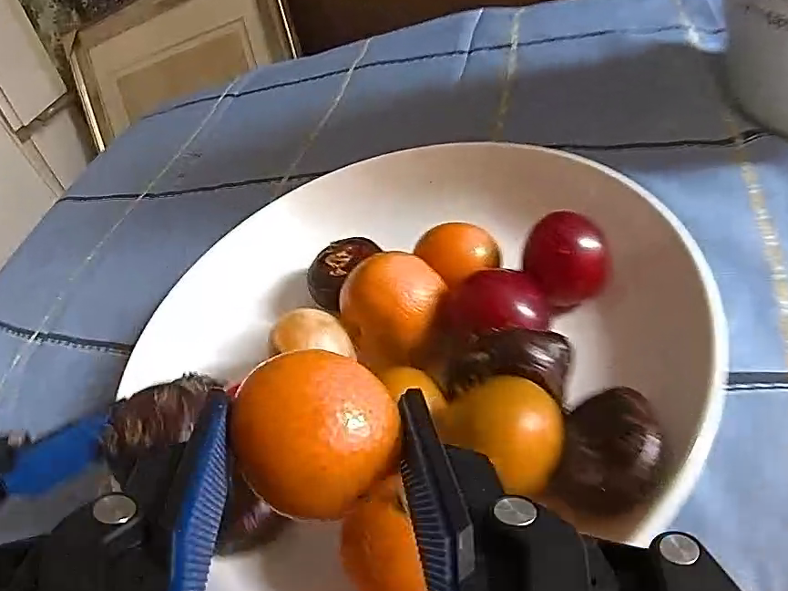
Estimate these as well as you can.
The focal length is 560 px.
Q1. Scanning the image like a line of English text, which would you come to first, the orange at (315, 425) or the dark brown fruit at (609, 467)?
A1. the orange

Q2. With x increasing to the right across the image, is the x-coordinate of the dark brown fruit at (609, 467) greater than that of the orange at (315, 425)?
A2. yes

